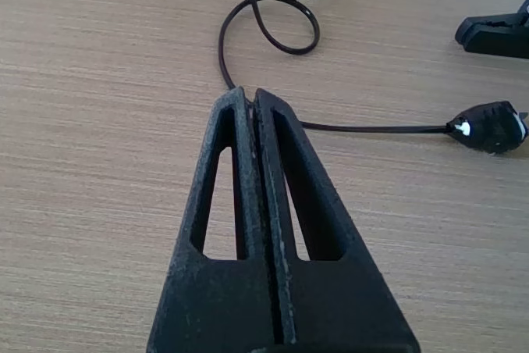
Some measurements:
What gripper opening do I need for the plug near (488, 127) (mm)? Maybe 40 mm.
